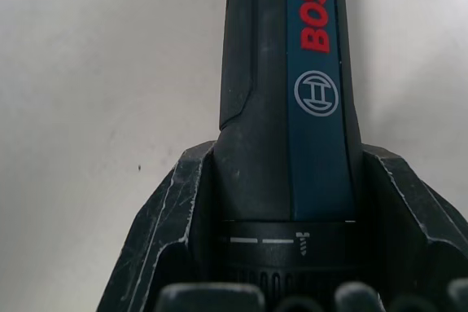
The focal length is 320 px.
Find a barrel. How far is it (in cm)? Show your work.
Position in the image: (313, 43)
Opposite edges: (220, 116), (356, 114)
Size in pixels = sqrt((356 - 220)^2 + (116 - 114)^2) = 136 px
Real size: about 3.5 cm
Depth = focal length * real size / size in pixels = 320 * 3.5 / 136 = 8.2 cm
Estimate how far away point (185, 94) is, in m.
0.115
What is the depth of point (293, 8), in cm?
8.4
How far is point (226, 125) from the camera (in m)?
0.081
